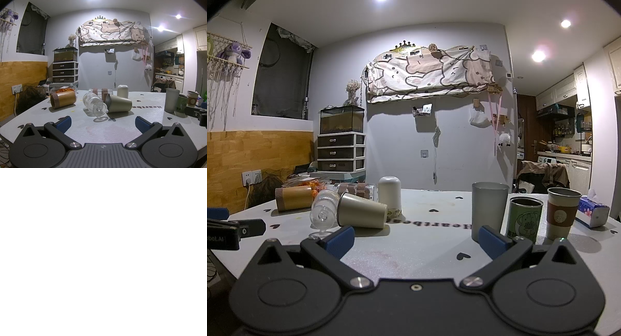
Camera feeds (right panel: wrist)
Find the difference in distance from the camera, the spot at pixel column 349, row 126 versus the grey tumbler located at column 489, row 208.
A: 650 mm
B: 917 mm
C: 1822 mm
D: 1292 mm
B: 917 mm
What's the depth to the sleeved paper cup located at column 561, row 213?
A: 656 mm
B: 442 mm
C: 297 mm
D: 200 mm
C: 297 mm
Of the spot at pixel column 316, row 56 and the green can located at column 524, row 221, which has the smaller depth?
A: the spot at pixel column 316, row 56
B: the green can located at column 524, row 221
B: the green can located at column 524, row 221
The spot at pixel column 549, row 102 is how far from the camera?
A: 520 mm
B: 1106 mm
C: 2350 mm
C: 2350 mm
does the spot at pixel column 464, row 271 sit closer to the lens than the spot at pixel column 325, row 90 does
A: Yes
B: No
A: Yes
